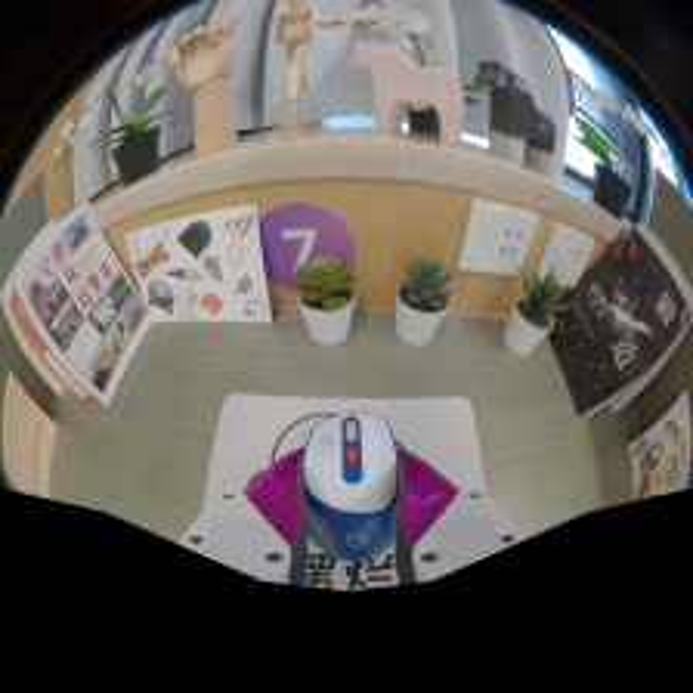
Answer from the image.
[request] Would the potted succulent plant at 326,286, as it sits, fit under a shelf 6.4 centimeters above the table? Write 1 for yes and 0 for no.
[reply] 0
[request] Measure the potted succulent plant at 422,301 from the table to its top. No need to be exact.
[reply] 9 centimeters
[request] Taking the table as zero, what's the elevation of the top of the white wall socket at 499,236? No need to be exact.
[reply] 16 centimeters
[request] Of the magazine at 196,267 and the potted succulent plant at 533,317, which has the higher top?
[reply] The magazine
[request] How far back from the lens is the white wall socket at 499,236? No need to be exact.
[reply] 25 centimeters
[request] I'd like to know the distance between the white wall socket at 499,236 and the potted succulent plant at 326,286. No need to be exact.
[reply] 20 centimeters
